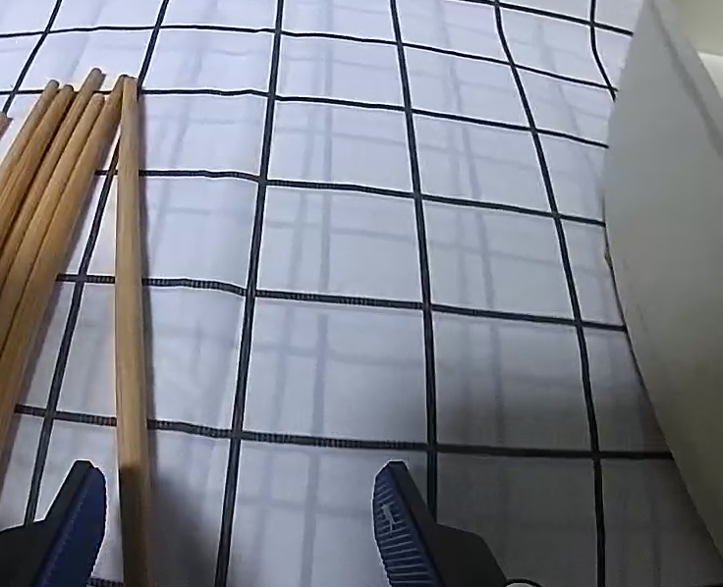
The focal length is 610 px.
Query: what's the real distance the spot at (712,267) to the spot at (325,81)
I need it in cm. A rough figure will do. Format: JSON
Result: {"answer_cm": 14}
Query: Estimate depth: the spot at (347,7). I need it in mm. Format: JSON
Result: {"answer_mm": 232}
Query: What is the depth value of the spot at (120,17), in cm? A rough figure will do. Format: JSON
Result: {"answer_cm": 21}
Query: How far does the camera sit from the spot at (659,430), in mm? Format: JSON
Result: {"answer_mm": 157}
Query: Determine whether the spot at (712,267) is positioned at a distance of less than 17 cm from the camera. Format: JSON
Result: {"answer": true}
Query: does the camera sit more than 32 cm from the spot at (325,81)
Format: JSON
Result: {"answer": false}
